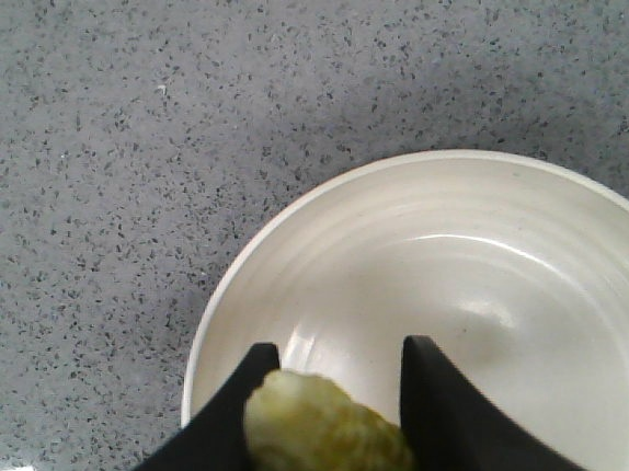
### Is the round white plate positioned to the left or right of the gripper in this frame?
Hmm, right.

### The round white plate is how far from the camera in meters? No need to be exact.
The camera is 0.21 metres from the round white plate.

